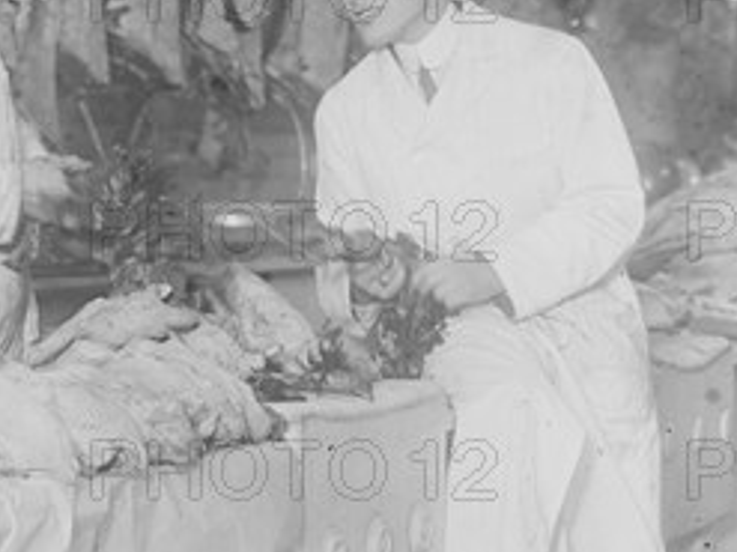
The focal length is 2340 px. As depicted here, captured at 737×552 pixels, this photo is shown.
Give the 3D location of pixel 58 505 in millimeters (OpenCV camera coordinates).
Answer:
(-404, 299, 3047)

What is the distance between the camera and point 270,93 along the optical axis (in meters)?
7.54

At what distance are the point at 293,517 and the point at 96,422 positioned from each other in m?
0.55

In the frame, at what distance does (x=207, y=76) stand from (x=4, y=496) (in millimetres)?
4218

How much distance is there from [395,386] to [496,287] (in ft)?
1.04

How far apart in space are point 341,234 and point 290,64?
124 inches

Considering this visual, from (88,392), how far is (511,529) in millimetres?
1148

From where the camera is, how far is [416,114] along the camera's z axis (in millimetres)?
4524

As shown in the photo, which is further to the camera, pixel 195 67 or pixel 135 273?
pixel 195 67

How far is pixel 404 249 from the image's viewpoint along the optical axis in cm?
433

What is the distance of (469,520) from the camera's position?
166 inches

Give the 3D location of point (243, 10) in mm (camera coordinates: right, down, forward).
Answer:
(-377, -798, 7080)

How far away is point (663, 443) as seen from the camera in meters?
5.32

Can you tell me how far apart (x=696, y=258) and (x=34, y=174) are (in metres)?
3.61

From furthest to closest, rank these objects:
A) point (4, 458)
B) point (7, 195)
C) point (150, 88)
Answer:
point (150, 88) > point (7, 195) > point (4, 458)

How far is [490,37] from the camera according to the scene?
4.52 meters

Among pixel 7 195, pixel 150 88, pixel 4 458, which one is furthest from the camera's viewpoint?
pixel 150 88

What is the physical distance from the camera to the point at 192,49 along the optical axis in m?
6.97

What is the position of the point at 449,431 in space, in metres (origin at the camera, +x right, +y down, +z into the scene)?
(0.15, 0.28, 4.24)

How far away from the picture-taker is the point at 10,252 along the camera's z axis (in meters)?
3.99

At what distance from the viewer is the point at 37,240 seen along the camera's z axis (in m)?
4.11

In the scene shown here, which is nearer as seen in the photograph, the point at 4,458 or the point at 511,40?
the point at 4,458

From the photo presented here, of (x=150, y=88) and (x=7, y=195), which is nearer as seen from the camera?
(x=7, y=195)
